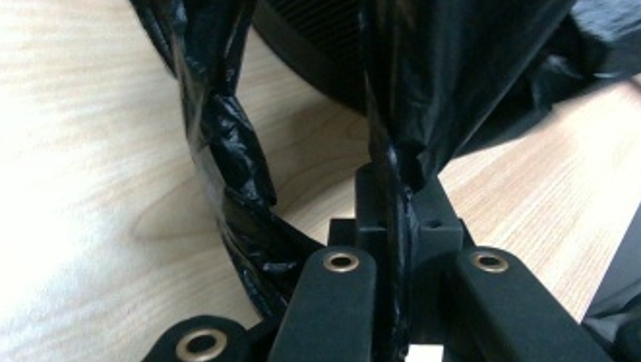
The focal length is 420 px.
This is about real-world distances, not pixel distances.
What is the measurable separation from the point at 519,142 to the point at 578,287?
91 mm

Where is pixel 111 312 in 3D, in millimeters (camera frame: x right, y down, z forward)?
(-54, 34, 113)

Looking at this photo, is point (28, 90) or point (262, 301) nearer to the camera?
point (262, 301)

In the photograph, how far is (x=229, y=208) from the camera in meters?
0.092

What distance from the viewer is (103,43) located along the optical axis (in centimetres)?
16.5

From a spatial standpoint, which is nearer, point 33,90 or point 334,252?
point 334,252

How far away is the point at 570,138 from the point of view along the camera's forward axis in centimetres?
27.0

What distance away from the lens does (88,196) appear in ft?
0.423

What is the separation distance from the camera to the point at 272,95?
184 millimetres

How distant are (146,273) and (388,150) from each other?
0.081 m

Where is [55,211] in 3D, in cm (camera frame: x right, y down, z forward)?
(-7.4, 0.9, 12.3)

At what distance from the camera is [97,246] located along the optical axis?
0.122 m

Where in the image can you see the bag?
[397,95]

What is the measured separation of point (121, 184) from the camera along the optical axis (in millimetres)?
135

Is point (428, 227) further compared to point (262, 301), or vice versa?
point (262, 301)

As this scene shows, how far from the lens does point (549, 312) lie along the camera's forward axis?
0.196ft

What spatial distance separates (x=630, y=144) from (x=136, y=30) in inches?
13.28

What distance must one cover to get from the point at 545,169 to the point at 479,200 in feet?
0.227
